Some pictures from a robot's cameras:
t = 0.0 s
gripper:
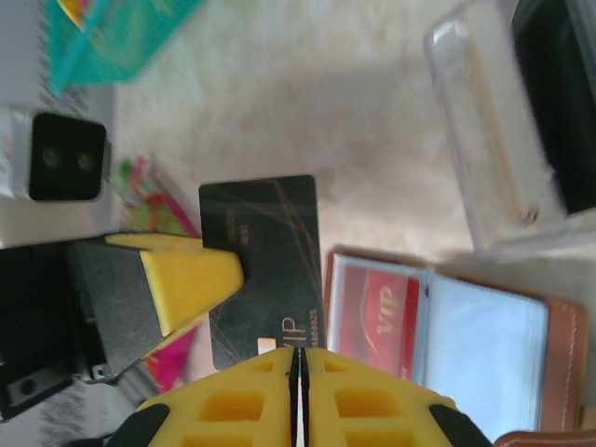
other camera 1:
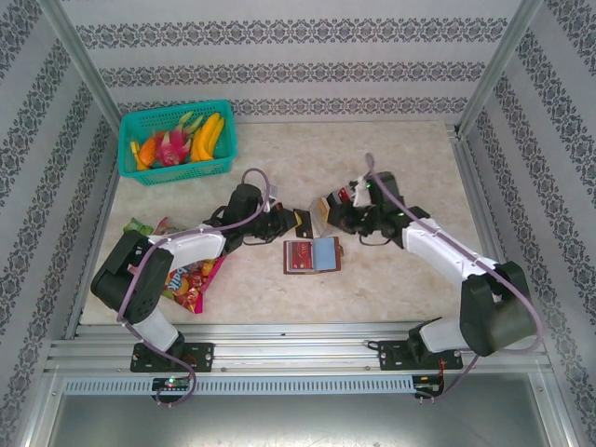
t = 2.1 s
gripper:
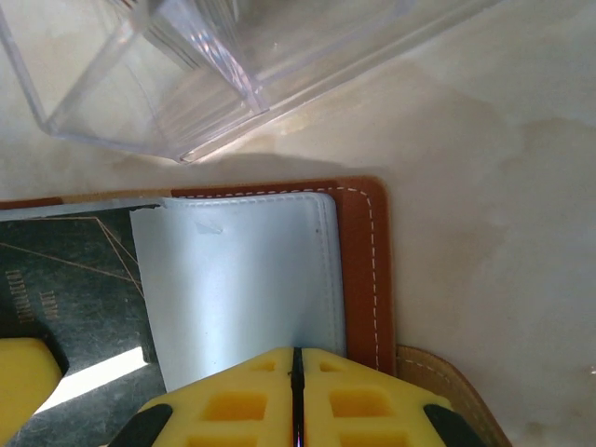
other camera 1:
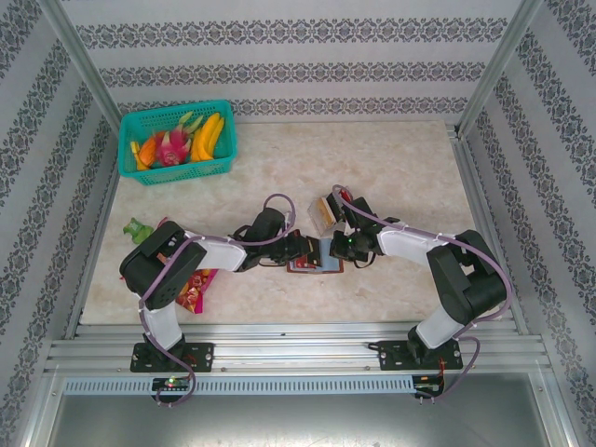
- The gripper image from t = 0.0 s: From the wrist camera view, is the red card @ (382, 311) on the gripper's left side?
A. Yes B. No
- B. No
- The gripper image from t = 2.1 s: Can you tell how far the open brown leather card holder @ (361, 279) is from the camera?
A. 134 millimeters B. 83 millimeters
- B. 83 millimeters
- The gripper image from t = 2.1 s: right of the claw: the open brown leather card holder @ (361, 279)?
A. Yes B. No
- A. Yes
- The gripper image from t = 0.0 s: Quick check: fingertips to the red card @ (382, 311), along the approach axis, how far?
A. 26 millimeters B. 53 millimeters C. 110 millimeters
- C. 110 millimeters
